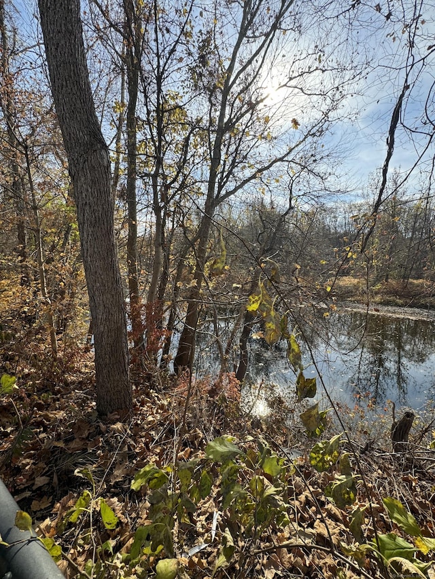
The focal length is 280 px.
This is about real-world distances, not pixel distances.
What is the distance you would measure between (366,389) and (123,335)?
970cm

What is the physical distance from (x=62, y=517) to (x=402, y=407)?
384 inches

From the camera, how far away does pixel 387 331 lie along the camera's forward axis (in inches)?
583

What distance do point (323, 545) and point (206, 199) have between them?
16.9 ft

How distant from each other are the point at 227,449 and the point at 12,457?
274 centimetres

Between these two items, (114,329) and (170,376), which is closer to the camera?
(114,329)

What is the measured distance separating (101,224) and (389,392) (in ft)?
35.3

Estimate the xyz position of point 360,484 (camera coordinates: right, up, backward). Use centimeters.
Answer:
(118, -162, -230)

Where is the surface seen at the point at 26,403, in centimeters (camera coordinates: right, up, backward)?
(-234, -140, -340)

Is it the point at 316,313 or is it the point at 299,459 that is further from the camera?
the point at 316,313

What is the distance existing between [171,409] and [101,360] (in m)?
1.02

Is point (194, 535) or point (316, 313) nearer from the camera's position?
point (194, 535)

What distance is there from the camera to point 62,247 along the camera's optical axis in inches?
323

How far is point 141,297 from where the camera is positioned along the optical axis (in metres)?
6.86

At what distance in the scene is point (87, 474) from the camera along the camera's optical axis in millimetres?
1233

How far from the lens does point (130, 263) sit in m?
6.77

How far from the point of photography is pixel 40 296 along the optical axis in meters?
4.78

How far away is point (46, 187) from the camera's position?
19.5 ft

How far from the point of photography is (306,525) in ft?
6.63

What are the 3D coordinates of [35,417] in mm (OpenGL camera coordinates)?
(-2113, -1479, -3217)

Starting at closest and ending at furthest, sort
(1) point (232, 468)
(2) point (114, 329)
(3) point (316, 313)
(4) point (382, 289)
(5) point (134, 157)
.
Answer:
(1) point (232, 468), (2) point (114, 329), (5) point (134, 157), (3) point (316, 313), (4) point (382, 289)

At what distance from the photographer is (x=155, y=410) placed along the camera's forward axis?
11.8ft

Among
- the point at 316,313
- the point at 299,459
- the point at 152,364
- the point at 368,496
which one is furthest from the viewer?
the point at 316,313
